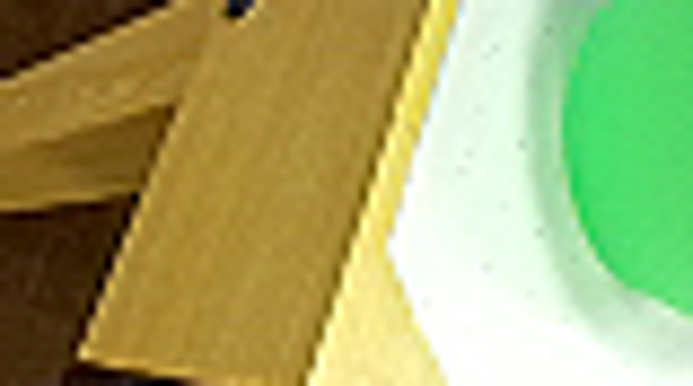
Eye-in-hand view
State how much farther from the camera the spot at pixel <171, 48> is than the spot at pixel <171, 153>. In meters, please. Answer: 0.085 m
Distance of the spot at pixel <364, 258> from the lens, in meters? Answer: 0.226 m
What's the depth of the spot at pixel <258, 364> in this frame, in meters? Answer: 0.227 m
